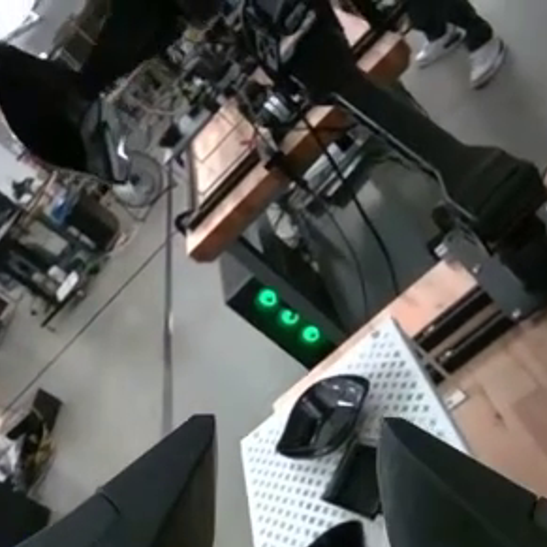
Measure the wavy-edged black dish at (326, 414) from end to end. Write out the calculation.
Physical span ~ 8.2 cm
Opposite edges: (308, 457), (343, 376)
Span in pixels = sqrt((343 - 308)**2 + (457 - 376)**2) = 88 px
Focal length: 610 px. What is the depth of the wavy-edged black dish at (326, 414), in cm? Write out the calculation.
Distance = focal length * physical span / span in pixels = 610 * 8.2 / 88 = 56.8 cm
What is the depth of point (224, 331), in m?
3.359
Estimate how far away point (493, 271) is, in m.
0.715
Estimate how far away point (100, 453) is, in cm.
363.9
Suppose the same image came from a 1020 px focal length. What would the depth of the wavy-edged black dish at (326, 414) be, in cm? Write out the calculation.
Distance = focal length * physical span / span in pixels = 1020 * 8.2 / 88 = 95.0 cm
